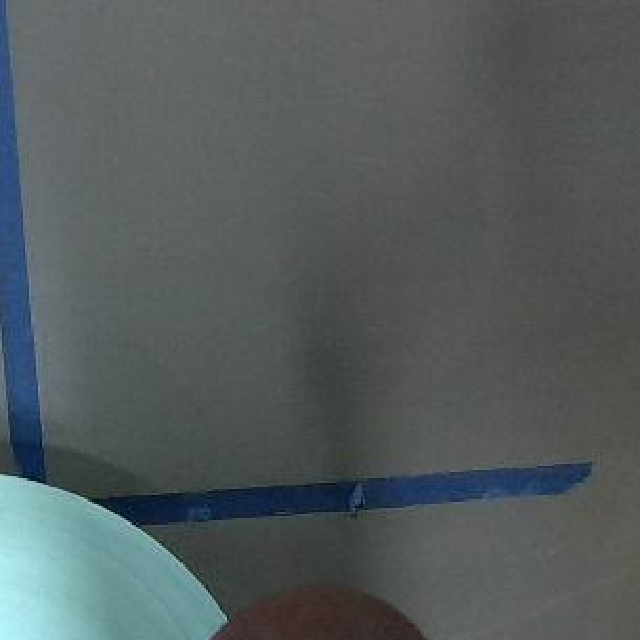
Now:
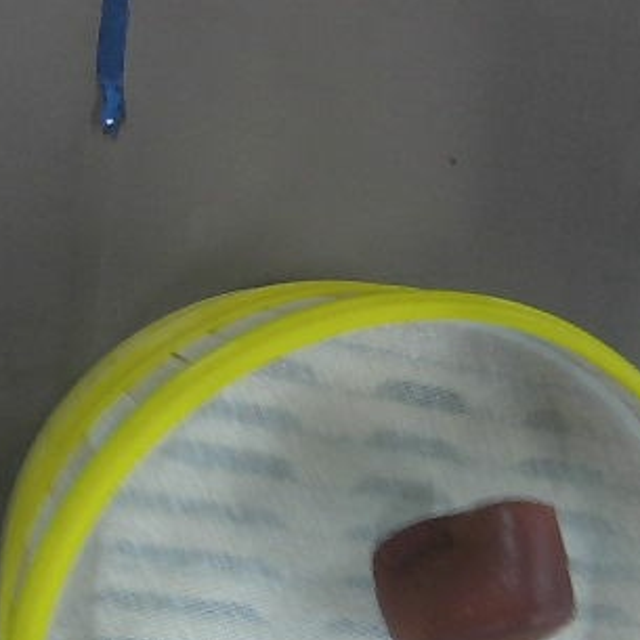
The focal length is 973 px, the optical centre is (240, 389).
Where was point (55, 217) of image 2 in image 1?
out of view
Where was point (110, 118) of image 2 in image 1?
out of view
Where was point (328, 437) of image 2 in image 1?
out of view
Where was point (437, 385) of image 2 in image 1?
out of view
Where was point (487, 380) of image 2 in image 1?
out of view
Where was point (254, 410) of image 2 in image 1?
out of view
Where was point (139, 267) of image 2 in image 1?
out of view
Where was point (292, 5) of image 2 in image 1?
out of view
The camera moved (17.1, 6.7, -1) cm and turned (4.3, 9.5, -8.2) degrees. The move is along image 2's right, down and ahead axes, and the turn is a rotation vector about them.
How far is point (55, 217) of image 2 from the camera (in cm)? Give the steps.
Match in image 1: out of view, so can't triangulate
Depth by eye ≈ 35.5 cm
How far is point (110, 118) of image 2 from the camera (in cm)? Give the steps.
Match in image 1: out of view, so can't triangulate
Depth by eye ≈ 35.5 cm
